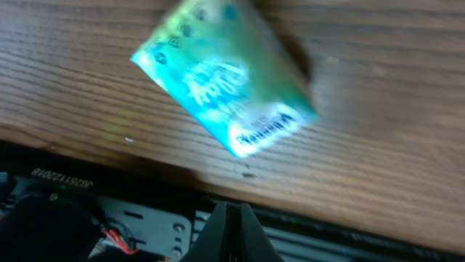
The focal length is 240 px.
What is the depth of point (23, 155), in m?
0.19
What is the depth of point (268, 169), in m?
0.16
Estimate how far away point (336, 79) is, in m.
0.12
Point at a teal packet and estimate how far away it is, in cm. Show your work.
Location: (221, 80)
Opposite edges: (194, 117), (273, 33)
Size in pixels = sqrt((273 - 194)**2 + (117 - 33)**2) = 115 px
True size ~ 5.1 cm
Depth = focal length * true size / size in pixels = 240 * 5.1 / 115 = 10.6 cm
